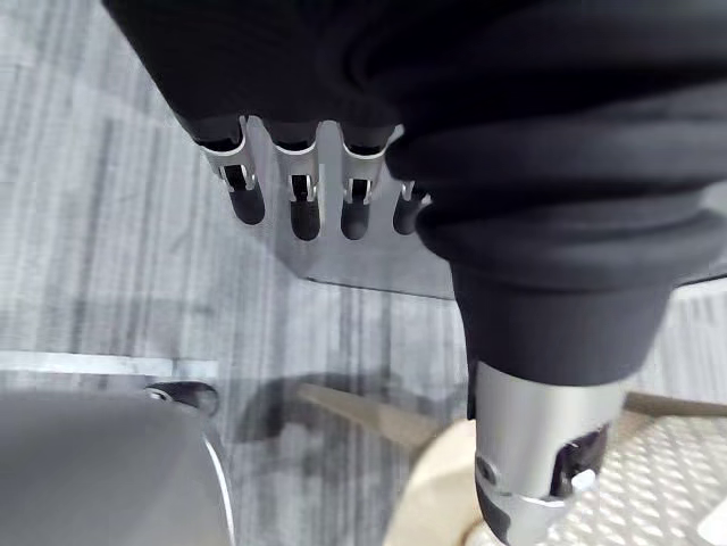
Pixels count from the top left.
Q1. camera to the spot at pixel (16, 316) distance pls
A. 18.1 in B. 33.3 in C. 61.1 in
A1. A

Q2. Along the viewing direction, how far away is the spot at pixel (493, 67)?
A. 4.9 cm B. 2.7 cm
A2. A

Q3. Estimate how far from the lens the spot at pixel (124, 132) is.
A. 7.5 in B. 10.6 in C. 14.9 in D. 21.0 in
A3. D

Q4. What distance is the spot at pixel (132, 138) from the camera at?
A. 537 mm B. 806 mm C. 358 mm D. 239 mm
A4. A

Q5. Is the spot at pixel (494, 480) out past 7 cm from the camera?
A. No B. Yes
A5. B

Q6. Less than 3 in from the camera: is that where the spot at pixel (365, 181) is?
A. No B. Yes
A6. A

